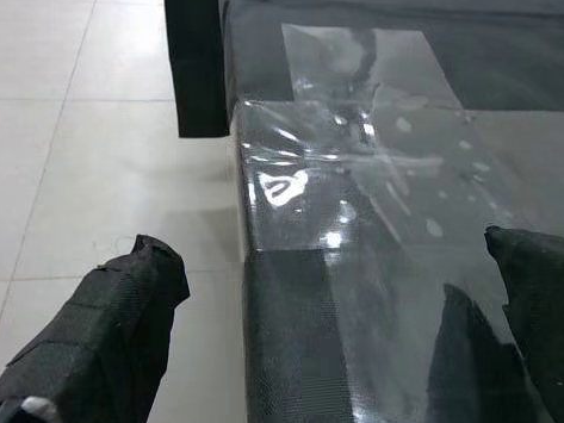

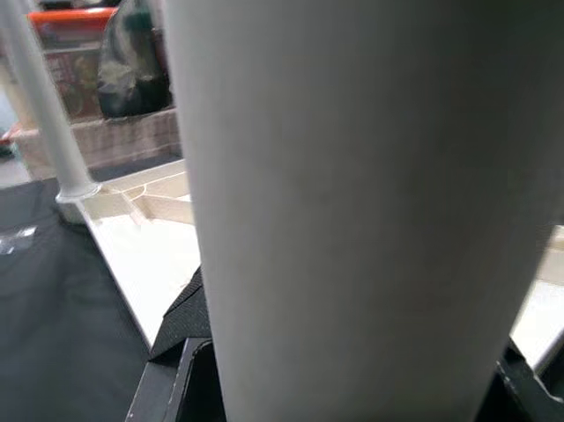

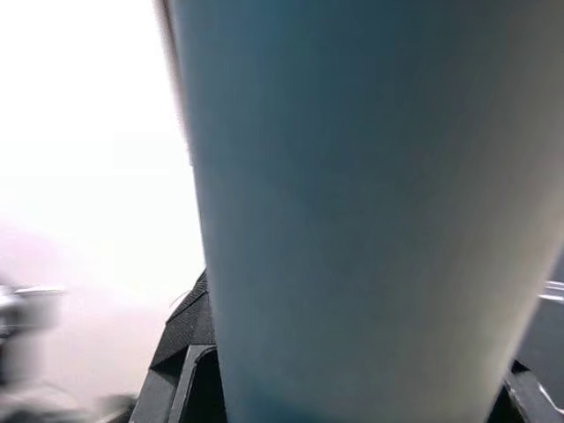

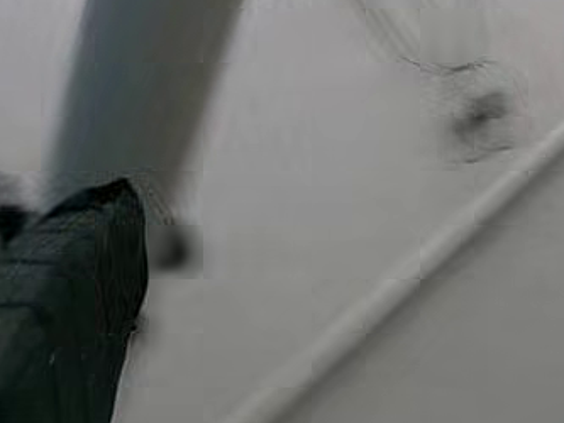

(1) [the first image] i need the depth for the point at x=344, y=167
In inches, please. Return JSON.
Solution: {"result_in": 5.1}
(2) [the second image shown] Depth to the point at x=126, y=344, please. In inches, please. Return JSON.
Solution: {"result_in": 11.1}
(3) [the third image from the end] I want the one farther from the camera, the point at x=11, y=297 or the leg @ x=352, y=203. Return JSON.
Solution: {"result": "point at x=11, y=297"}
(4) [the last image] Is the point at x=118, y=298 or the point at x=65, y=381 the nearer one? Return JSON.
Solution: {"result": "point at x=65, y=381"}
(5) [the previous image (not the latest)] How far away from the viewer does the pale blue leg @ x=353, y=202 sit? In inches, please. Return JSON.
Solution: {"result_in": 1.6}
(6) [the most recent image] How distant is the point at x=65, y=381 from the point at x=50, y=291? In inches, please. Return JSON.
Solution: {"result_in": 0.4}
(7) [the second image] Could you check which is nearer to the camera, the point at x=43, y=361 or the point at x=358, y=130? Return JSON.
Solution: {"result": "point at x=358, y=130"}
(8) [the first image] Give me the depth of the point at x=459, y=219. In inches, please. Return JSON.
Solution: {"result_in": 4.7}
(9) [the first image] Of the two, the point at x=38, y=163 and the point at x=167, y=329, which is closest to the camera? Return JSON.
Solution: {"result": "point at x=167, y=329"}
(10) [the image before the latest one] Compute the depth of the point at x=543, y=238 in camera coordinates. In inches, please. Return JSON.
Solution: {"result_in": 1.8}
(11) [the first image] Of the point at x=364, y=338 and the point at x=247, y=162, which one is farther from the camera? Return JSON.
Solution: {"result": "point at x=247, y=162"}
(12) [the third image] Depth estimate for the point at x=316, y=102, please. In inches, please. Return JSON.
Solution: {"result_in": 1.5}
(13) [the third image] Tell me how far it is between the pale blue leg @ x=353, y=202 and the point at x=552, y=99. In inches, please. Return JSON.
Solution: {"result_in": 0.9}
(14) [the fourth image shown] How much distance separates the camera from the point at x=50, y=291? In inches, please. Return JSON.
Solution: {"result_in": 3.0}
